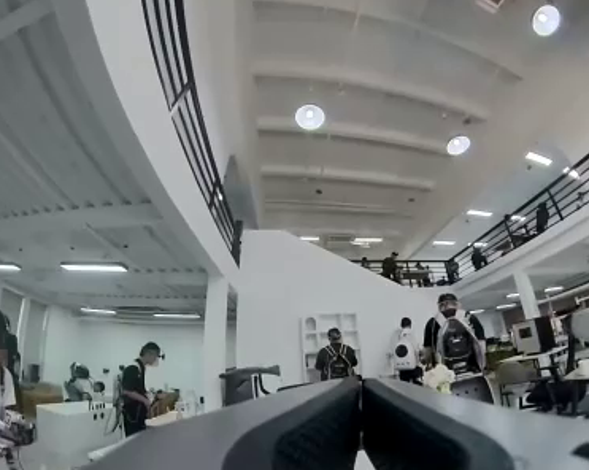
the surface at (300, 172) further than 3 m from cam Yes
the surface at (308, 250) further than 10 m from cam No
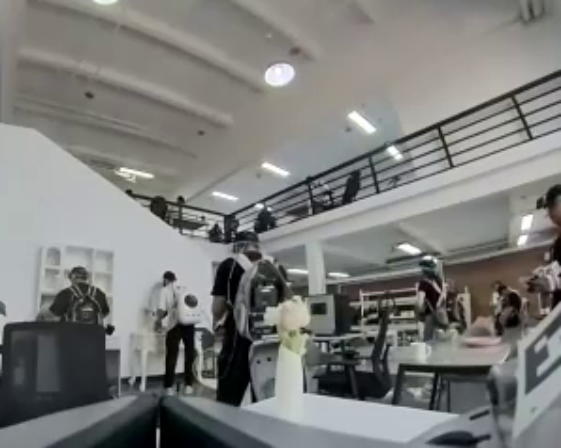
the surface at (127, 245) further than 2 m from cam Yes
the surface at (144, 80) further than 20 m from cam No
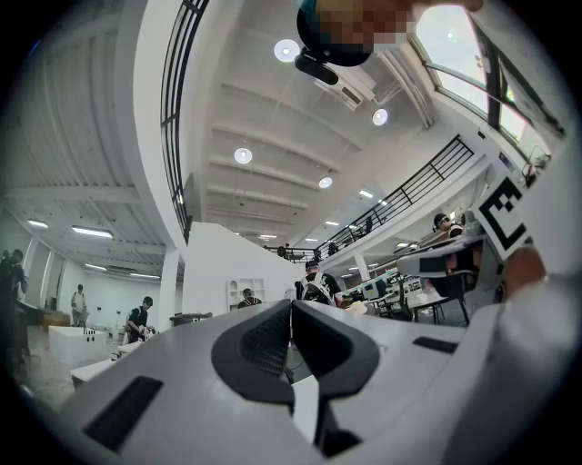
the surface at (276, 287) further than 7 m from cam No
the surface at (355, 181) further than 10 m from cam No
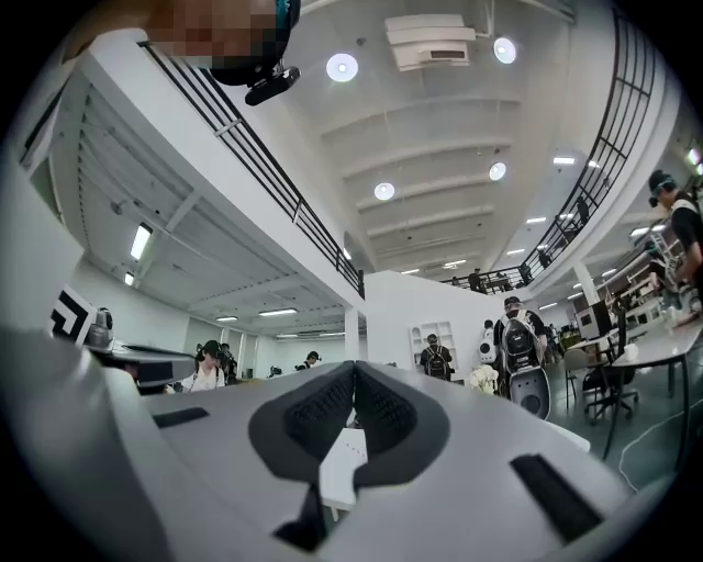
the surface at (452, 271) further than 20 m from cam No
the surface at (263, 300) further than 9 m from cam No
